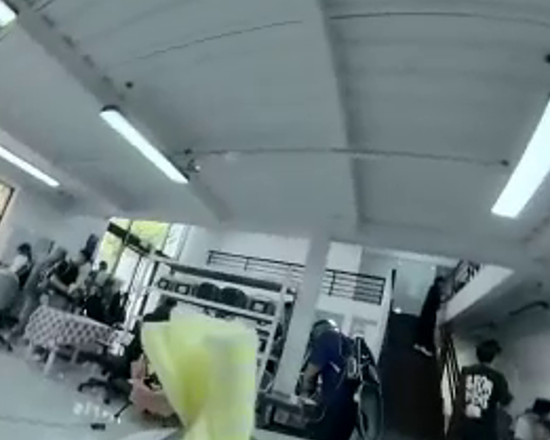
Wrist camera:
Am I right that the spot at (365, 207) is closer to the camera than the spot at (53, 236), or not? Reply YES or NO.

YES

From where the camera stands, is the spot at (281, 386) or the spot at (182, 281) closer?

The spot at (281, 386)

the depth at the spot at (291, 310)?

3.67m

Compute the depth of the spot at (334, 228) in camera coordinates.

3.98m

